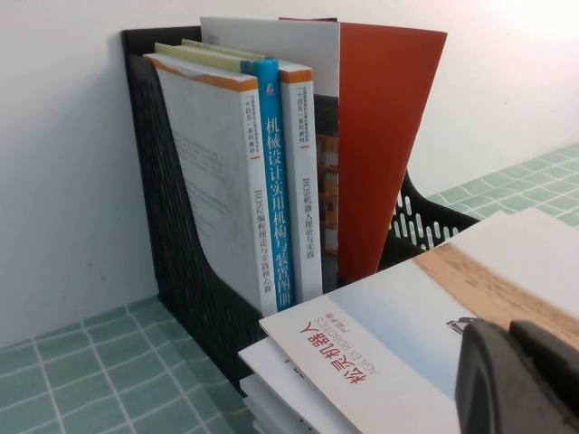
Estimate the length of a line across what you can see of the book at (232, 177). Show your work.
True size ≈ 18.5 cm
Edge pixels: (200, 65), (272, 313)
Size in the image = √((272 − 200)² + (313 − 65)²) = 258 px
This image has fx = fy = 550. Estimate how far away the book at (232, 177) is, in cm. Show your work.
Distance = focal length × true size ÷ size in the image = 550 × 18.5 ÷ 258 = 39.4 cm
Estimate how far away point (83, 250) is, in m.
0.564
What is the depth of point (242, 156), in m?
0.360
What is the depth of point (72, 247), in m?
0.557
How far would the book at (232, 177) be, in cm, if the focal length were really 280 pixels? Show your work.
Distance = focal length × true size ÷ size in the image = 280 × 18.5 ÷ 258 = 20.1 cm
